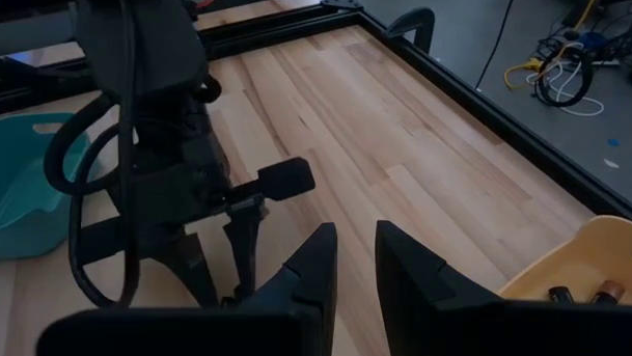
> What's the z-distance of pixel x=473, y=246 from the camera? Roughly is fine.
Roughly 313 mm from the viewpoint.
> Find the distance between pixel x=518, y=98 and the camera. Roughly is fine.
Estimated at 1828 mm.
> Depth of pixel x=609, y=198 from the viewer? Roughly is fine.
324 mm, roughly.
